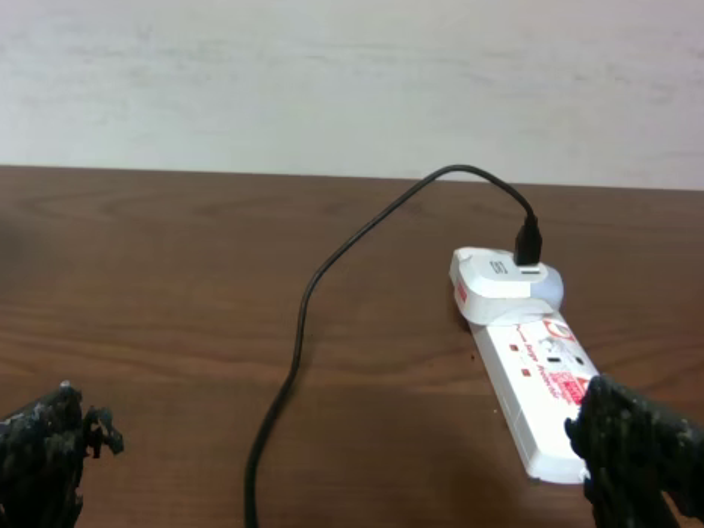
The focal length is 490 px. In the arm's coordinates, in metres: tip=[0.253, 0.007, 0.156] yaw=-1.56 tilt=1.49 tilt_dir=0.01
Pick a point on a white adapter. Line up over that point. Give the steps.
White adapter: at (541, 369)
Going straight down, the gripper lands: below the image
Error right in the image ≈ 0.141 m
Error up in the image ≈ 0.167 m
Image right, in the arm's axes = (cos(yaw), sin(yaw)) = (cos(-1.56), sin(-1.56)) = (0.011, -1.000)
Image up, in the arm's axes = (-sin(yaw), cos(yaw)) = (1.000, 0.011)
Move = error right × image right + error up × image up = 0.141 × (0.011, -1.000) + 0.167 × (1.000, 0.011) = (0.169, -0.139) m
Goal = tip + move = (0.253, 0.007) + (0.169, -0.139) = (0.422, -0.132) m
Length of the move = √(0.169² + (-0.139)²) = 0.219 m
Already lined up (within 0.02 m)? 0.219 ≥ 0.02, so no
